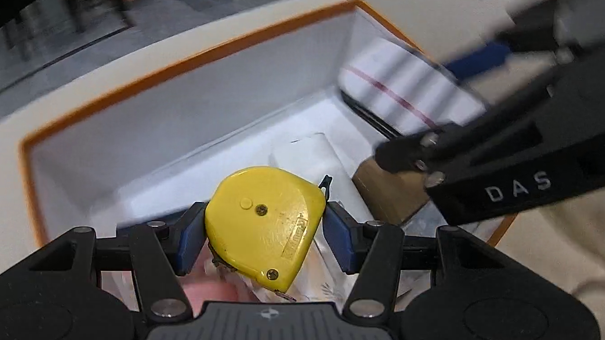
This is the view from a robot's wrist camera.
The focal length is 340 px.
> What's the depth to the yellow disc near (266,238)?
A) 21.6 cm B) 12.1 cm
B
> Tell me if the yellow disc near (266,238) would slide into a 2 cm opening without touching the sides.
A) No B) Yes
A
